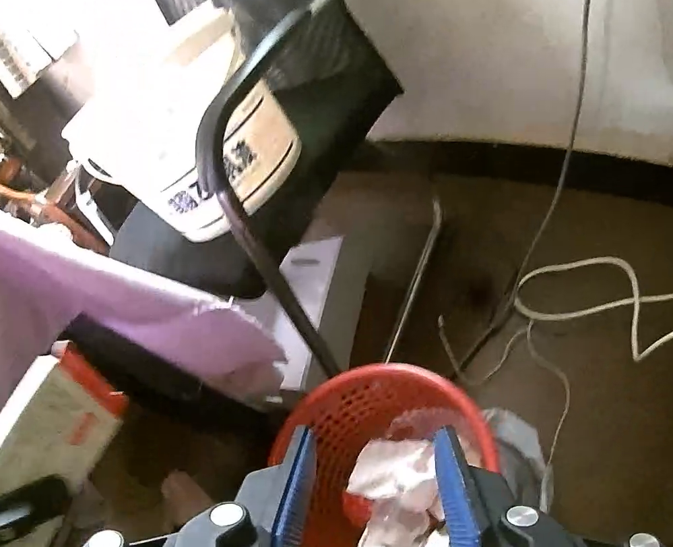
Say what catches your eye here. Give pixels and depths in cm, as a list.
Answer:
- black chair (267, 9): 59.4 cm
- white bucket (271, 150): 50.4 cm

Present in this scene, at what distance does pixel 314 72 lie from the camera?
684mm

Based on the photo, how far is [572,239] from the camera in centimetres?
74.9

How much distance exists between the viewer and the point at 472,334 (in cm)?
74.5

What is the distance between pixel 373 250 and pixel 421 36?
0.506m

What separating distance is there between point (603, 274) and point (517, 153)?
330 mm

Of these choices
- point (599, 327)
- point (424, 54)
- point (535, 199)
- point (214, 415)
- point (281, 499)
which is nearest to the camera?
point (281, 499)

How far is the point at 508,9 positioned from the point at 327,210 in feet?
2.430

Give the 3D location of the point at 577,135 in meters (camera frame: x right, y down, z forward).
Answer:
(0.474, -0.297, 0.708)

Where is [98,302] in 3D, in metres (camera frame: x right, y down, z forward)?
(-0.158, 0.014, 0.244)

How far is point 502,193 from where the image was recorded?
90.7cm

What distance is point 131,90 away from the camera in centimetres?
37.3

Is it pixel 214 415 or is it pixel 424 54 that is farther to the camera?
pixel 424 54

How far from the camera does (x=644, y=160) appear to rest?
25.32 inches

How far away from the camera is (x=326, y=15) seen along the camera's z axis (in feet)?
1.846

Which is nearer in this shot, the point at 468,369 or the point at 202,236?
the point at 202,236

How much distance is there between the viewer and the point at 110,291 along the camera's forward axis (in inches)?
9.41

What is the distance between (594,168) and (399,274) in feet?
1.626
